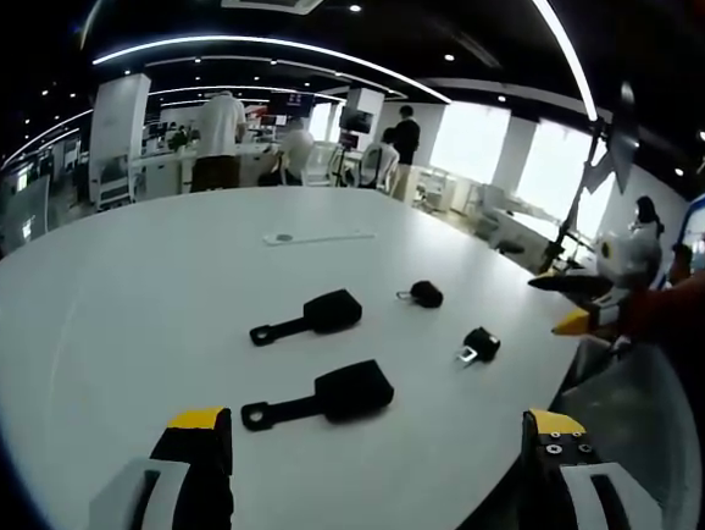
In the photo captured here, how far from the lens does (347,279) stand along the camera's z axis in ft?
1.571

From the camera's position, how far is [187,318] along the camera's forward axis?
31.3 cm

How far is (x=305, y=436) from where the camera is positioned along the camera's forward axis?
0.205 metres

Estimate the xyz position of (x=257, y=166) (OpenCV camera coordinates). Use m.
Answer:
(-1.086, -1.127, 2.667)

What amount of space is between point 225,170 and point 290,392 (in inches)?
104.66

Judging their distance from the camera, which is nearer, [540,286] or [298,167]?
[540,286]

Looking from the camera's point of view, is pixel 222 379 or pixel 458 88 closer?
pixel 222 379

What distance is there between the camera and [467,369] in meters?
0.314

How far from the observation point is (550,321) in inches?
18.15

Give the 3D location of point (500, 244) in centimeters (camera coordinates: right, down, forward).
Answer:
(140.9, -21.9, 218.7)

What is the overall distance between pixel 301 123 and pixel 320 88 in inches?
168.46

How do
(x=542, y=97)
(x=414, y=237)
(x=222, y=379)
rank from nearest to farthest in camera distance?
(x=222, y=379)
(x=414, y=237)
(x=542, y=97)

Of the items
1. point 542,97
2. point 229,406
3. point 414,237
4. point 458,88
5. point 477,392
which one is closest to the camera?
point 229,406

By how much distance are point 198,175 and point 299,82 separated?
15.624 feet

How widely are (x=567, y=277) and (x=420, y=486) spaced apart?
333 mm

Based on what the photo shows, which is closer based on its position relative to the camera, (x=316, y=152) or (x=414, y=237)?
(x=414, y=237)

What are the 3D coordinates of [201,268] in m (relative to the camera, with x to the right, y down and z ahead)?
(-0.287, 0.000, 0.432)

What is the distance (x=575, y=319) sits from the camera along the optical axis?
0.689 ft

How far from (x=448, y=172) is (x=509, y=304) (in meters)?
4.928

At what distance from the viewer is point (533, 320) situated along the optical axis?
1.495 ft

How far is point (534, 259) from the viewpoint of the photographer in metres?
1.995

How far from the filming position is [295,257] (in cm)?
52.4

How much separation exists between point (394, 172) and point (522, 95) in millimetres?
3121
